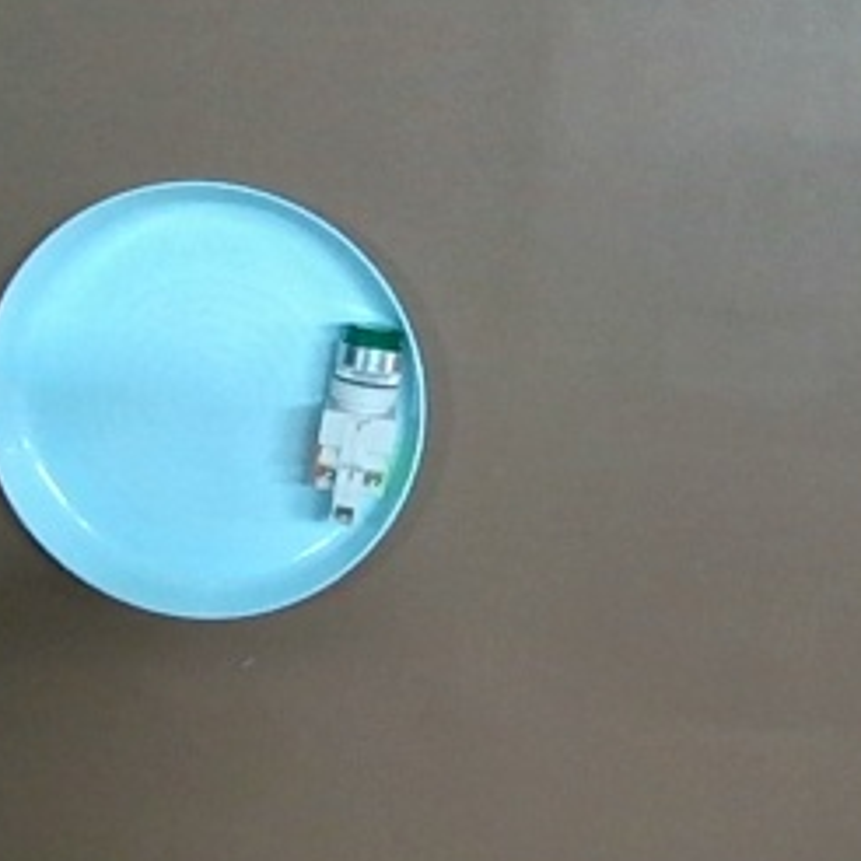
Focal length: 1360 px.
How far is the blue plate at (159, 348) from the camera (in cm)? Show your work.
True size ≈ 18.4 cm
Opposite edges: (203, 183), (203, 617)
Size in pixels = 617 - 183 = 434 px
Distance from the camera = focal length · true size / size in pixels = 1360 · 18.4 / 434 = 57.7 cm
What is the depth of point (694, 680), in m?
0.604
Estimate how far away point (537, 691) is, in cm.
60.5
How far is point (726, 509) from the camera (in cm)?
58.9
